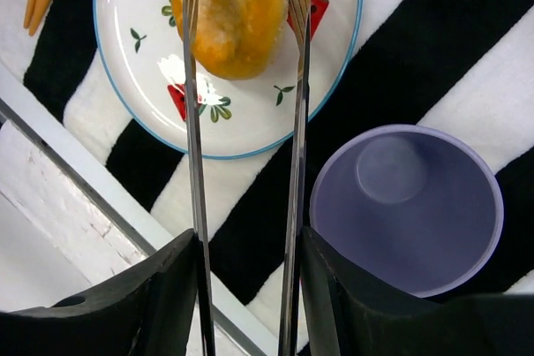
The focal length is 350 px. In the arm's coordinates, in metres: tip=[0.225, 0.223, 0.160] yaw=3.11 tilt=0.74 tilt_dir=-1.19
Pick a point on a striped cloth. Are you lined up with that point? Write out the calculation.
Striped cloth: pixel (447, 59)
Spot straight below the gripper: (311, 181)
Error right in the image ≈ 0.084 m
Error up in the image ≈ 0.081 m
Image right, in the arm's axes = (cos(yaw), sin(yaw)) = (cos(3.11), sin(3.11)) = (-1.000, 0.032)
Image up, in the arm's axes = (-sin(yaw), cos(yaw)) = (-0.032, -1.000)
Move = error right · image right + error up · image up = 0.084 · (-1.000, 0.032) + 0.081 · (-0.032, -1.000) = (-0.087, -0.078) m
Target = tip + move = (0.225, 0.223) + (-0.087, -0.078) = (0.138, 0.145) m
Distance to move = √((-0.087)² + (-0.078)²) = 0.117 m
Lined up (within 0.02 m)? 0.117 ≥ 0.02, so no
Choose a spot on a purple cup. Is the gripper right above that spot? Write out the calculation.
Purple cup: pixel (408, 203)
Spot straight below the gripper: (311, 181)
Error right in the image ≈ 0.067 m
Error up in the image ≈ -0.011 m
Image right, in the arm's axes = (cos(yaw), sin(yaw)) = (cos(3.11), sin(3.11)) = (-1.000, 0.032)
Image up, in the arm's axes = (-sin(yaw), cos(yaw)) = (-0.032, -1.000)
Move = error right · image right + error up · image up = 0.067 · (-1.000, 0.032) + (-0.011) · (-0.032, -1.000) = (-0.067, 0.013) m
Target = tip + move = (0.225, 0.223) + (-0.067, 0.013) = (0.158, 0.236) m
Distance to move = √((-0.067)² + 0.013²) = 0.068 m
Lined up (within 0.02 m)? 0.068 ≥ 0.02, so no
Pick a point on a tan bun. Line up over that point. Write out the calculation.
Tan bun: pixel (244, 6)
Spot straight below the gripper: (311, 181)
Error right in the image ≈ -0.025 m
Error up in the image ≈ 0.108 m
Image right, in the arm's axes = (cos(yaw), sin(yaw)) = (cos(3.11), sin(3.11)) = (-1.000, 0.032)
Image up, in the arm's axes = (-sin(yaw), cos(yaw)) = (-0.032, -1.000)
Move = error right · image right + error up · image up = -0.025 · (-1.000, 0.032) + 0.108 · (-0.032, -1.000) = (0.022, -0.109) m
Target = tip + move = (0.225, 0.223) + (0.022, -0.109) = (0.247, 0.114) m
Distance to move = √(0.022² + (-0.109)²) = 0.111 m
Lined up before moving (within 0.02 m)? 0.111 ≥ 0.02, so no
